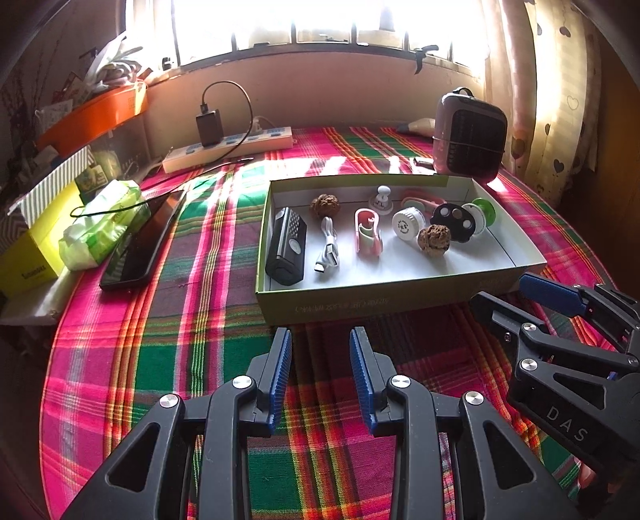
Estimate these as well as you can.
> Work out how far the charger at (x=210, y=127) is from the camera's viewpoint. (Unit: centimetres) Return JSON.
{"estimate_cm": 36.4}
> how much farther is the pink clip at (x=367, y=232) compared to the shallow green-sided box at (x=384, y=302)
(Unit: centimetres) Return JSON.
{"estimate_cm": 5.7}
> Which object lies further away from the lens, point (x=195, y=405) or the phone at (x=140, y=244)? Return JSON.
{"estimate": "phone at (x=140, y=244)"}
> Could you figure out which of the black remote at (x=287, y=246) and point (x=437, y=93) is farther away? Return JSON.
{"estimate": "point (x=437, y=93)"}
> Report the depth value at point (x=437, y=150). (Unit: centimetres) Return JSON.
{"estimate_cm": 29.5}
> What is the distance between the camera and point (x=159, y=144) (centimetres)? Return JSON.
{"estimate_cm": 46.7}
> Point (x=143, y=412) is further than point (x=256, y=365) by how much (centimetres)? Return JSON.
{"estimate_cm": 2.6}
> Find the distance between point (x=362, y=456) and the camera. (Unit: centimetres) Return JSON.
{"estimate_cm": 10.6}
